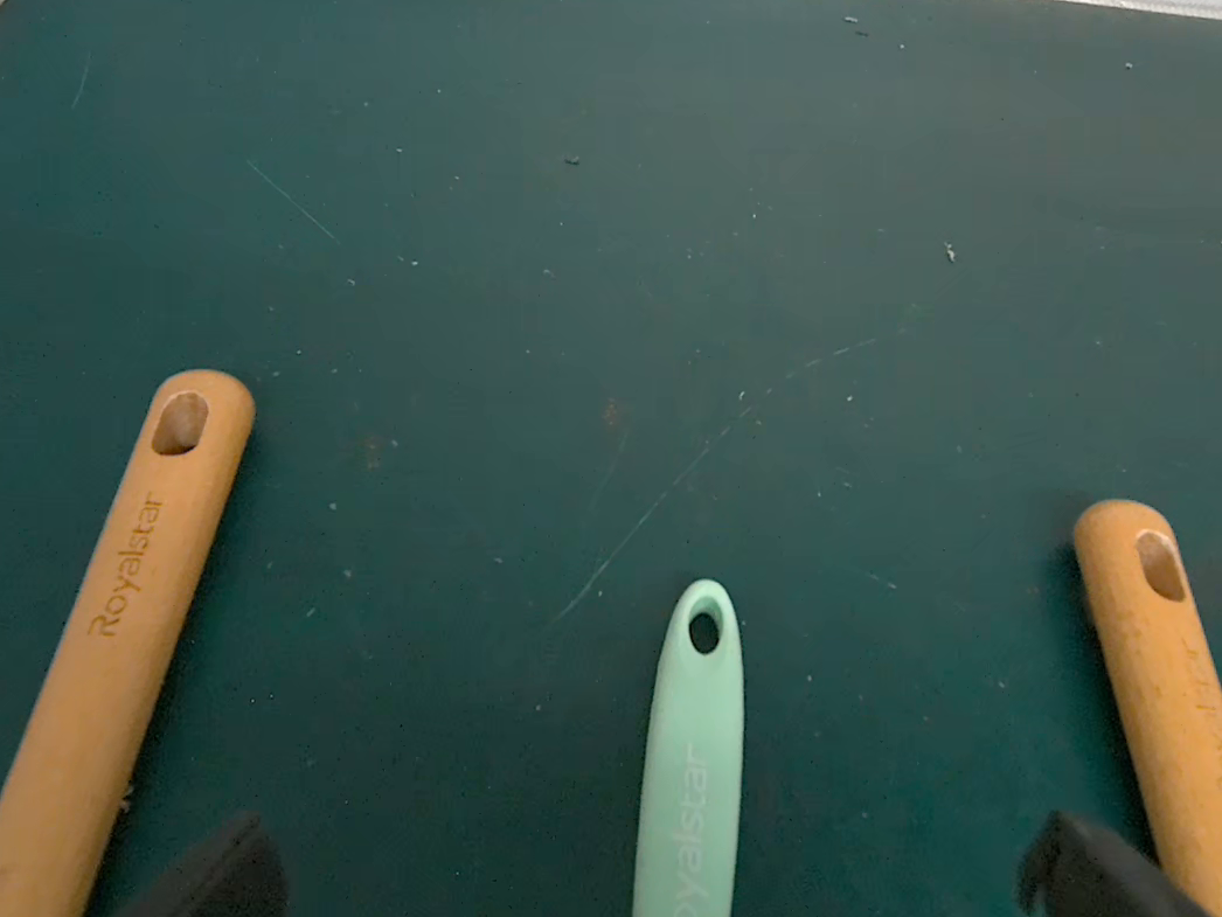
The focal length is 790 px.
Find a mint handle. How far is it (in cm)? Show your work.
Location: (681, 714)
Endpoints: (636, 859), (735, 867)
Span in pixels = √((735 − 636)² + (867 − 859)²) = 99 px
True span ≈ 1.8 cm
Depth = focal length × true span ÷ span in pixels = 790 × 1.8 ÷ 99 = 14.4 cm
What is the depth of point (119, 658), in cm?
15.2
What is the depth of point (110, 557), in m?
0.16
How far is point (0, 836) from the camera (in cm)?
13.3
